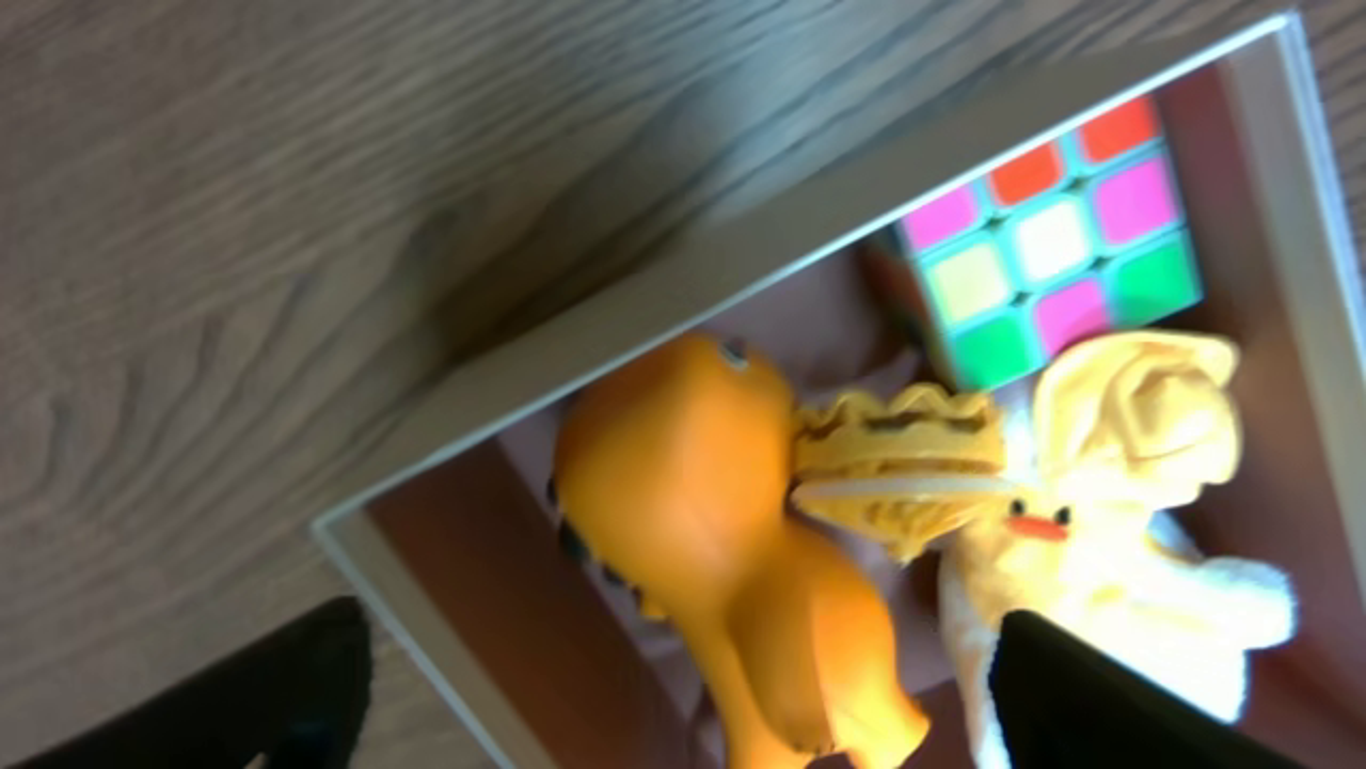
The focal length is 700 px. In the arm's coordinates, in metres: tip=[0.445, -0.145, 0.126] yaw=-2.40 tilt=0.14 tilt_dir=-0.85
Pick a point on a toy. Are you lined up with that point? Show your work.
Toy: pixel (675, 436)
Spot straight below the gripper: (680, 434)
Gap right in the image ~ -0.001 m
Gap up in the image ~ 0.000 m
Image right, in the arm's axes = (cos(yaw), sin(yaw)) = (cos(-2.40), sin(-2.40)) = (-0.737, -0.675)
Image up, in the arm's axes = (-sin(yaw), cos(yaw)) = (0.675, -0.737)
Move = gap right * image right + gap up * image up = -0.001 * (-0.737, -0.675) + 0.000 * (0.675, -0.737) = (0.001, 0.001) m
Target = tip + move = (0.445, -0.145) + (0.001, 0.001) = (0.446, -0.144) m
Distance to move = sqrt(0.001**2 + 0.001**2) = 0.001 m
Lined up (within 0.02 m)? 0.001 < 0.02, so yes
